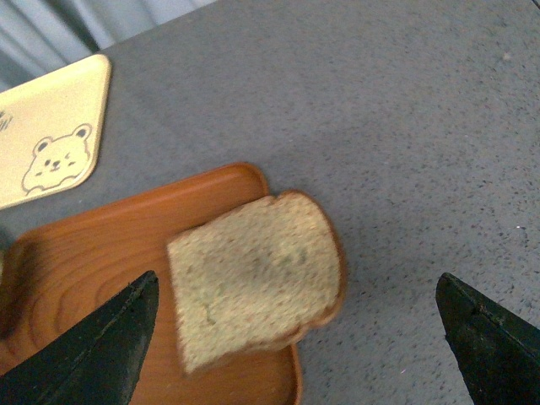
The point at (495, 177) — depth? 0.256 metres
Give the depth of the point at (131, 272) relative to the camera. 0.320 metres
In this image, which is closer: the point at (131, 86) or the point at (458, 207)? The point at (458, 207)
